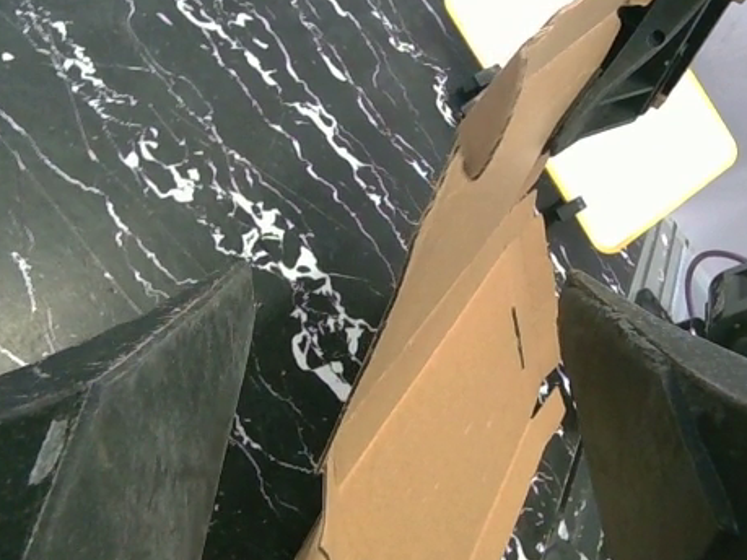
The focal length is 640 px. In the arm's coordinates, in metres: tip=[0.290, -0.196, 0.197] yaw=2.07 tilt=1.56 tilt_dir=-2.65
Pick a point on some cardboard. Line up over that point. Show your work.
Cardboard: at (441, 437)
Going straight down, the gripper lands at: (93, 463)
Gap right in the image ≈ 0.147 m
Gap up in the image ≈ 0.034 m
Image right, in the arm's axes = (cos(yaw), sin(yaw)) = (cos(2.07), sin(2.07)) = (-0.479, 0.878)
Image up, in the arm's axes = (-sin(yaw), cos(yaw)) = (-0.878, -0.479)
Move = gap right × image right + gap up × image up = 0.147 × (-0.479, 0.878) + 0.034 × (-0.878, -0.479) = (-0.100, 0.113) m
Target = tip + move = (0.290, -0.196) + (-0.100, 0.113) = (0.190, -0.083) m
Length of the move = √((-0.100)² + 0.113²) = 0.151 m
Lined up already (within 0.02 m)? 0.151 ≥ 0.02, so no
